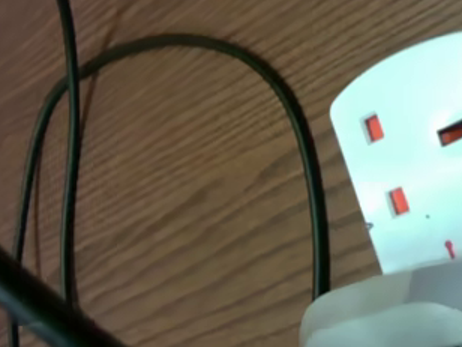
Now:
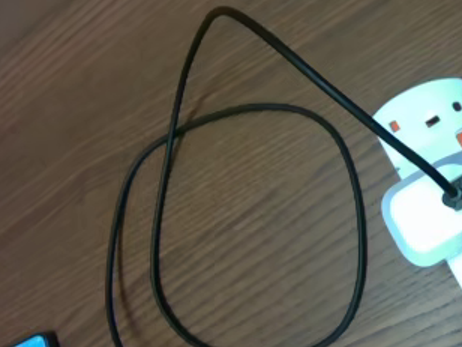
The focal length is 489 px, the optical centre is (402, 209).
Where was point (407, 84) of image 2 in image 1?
[431, 22]
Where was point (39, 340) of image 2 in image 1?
out of view
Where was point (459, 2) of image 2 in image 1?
out of view
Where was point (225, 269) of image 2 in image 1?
[142, 294]
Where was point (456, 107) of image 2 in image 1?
out of view
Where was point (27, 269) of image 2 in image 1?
out of view
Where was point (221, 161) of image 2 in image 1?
[140, 125]
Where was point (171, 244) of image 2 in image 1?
[86, 236]
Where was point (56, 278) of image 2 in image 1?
out of view
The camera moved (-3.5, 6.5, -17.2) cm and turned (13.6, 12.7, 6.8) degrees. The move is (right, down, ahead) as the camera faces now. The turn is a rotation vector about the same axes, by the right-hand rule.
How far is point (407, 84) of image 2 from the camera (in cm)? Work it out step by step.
Same point in image 1: (431, 22)
Lens distortion: small
Without the rotation = (431, 22) rotated by (-13.6, -12.7, -6.8) degrees = (308, 149)
Disparity in x = 308 - 407 = -99 px
Pixels from centre = 308 - 402 = -94 px
Depth = (focal length · move right - pixels from centre · move ahead) / disparity = (489 · (-3.5) - (-94) · (-17.2)) / (-99) = (-1711.5 - 1616.8) / (-99) = -3328.3 / (-99) = 33.6 cm
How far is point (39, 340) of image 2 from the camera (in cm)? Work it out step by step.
Same point in image 1: out of view, so can't triangulate
Depth ≈ 38.3 cm
